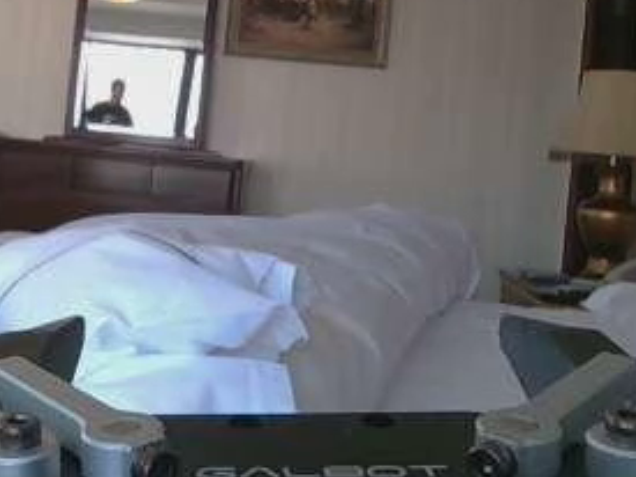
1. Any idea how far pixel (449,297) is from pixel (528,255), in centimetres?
approximately 231.8 cm
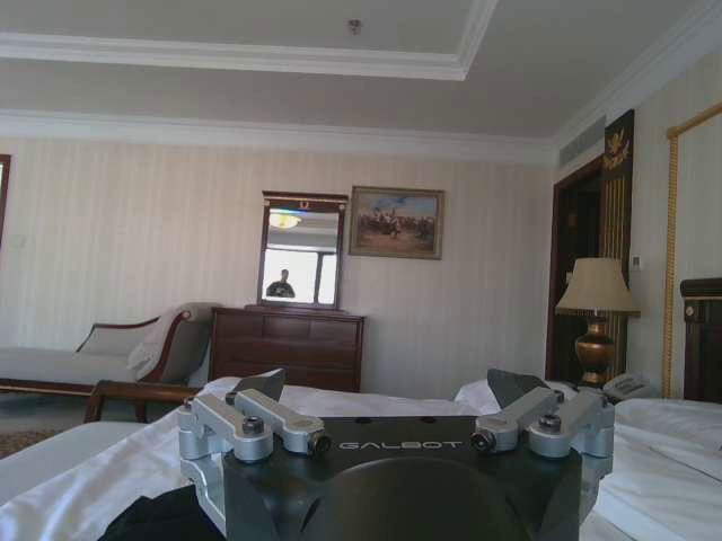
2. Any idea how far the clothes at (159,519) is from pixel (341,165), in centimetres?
approximately 352.1 cm
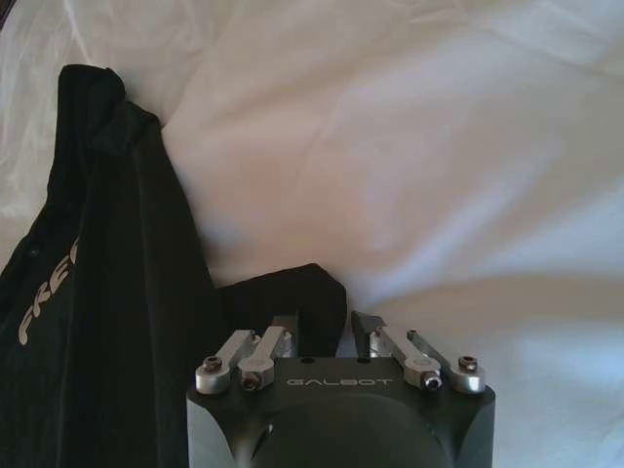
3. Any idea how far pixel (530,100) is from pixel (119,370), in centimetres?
approximately 35.1 cm
